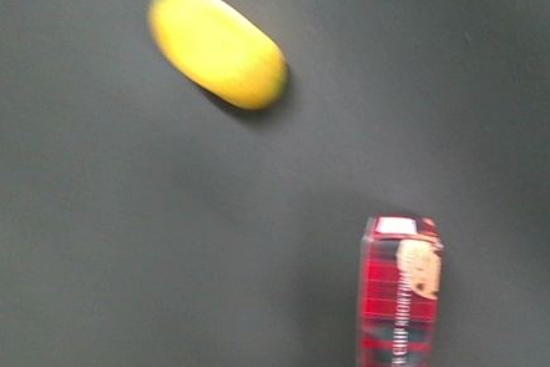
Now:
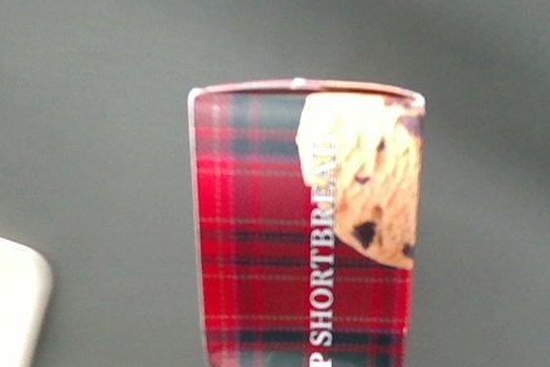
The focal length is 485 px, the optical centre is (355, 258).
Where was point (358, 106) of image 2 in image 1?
moved
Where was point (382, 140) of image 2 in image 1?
moved
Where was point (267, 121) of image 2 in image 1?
moved
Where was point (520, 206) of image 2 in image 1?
[486, 221]
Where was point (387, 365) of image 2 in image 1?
moved
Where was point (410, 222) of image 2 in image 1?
moved
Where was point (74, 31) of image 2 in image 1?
out of view
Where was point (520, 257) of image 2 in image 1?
[465, 291]
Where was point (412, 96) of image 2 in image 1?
moved
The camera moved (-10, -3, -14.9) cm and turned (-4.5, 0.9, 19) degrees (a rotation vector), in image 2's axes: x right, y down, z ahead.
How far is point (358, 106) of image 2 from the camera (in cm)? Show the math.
Same point in image 1: it moved, so can't triangulate
Depth by eye ~ 8.6 cm
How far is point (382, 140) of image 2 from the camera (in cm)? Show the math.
Same point in image 1: it moved, so can't triangulate
Depth by eye ~ 8.8 cm
